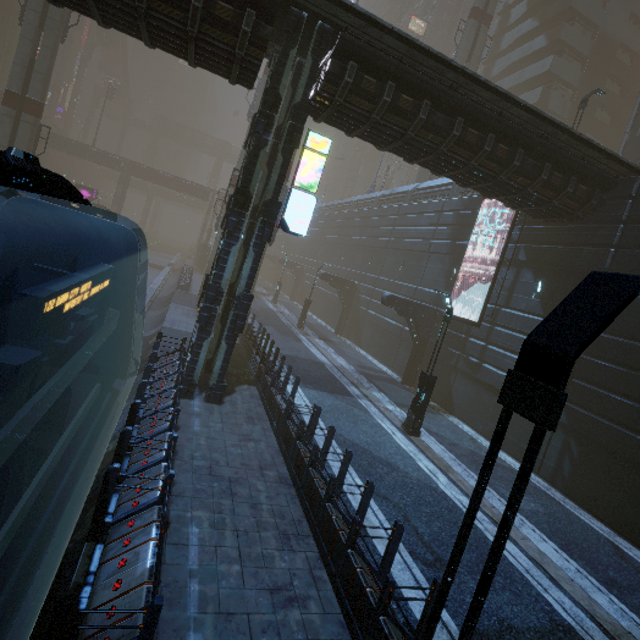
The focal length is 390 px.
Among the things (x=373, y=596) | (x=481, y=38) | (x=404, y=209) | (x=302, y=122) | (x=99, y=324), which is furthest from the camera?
(x=481, y=38)

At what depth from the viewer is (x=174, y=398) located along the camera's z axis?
384 inches

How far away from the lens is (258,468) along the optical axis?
9.83 meters

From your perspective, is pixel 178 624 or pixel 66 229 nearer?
pixel 178 624

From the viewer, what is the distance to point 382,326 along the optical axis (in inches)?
1136

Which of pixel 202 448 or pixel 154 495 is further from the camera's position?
pixel 202 448

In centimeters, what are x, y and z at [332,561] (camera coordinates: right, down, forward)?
(22, 423, 722)

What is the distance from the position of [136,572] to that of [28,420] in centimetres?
367

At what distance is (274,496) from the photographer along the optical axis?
352 inches

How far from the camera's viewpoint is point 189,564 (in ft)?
21.3

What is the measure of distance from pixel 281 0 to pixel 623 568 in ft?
57.8

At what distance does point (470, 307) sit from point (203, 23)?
17143 mm

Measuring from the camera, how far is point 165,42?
11.0 m

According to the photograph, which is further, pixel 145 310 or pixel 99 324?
pixel 145 310

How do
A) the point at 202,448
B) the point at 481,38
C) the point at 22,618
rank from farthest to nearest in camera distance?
the point at 481,38 → the point at 202,448 → the point at 22,618

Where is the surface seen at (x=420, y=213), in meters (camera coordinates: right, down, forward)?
(7.26, -7.79, 27.81)

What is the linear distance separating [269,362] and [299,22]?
1099 cm

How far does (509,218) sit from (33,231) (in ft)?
65.6

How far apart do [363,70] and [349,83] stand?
2.62 ft

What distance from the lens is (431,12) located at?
6080 centimetres

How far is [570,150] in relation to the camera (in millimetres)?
14314

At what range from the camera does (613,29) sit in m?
36.3

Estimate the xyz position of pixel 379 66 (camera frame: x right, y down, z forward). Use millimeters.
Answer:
(1779, -7645, 11277)
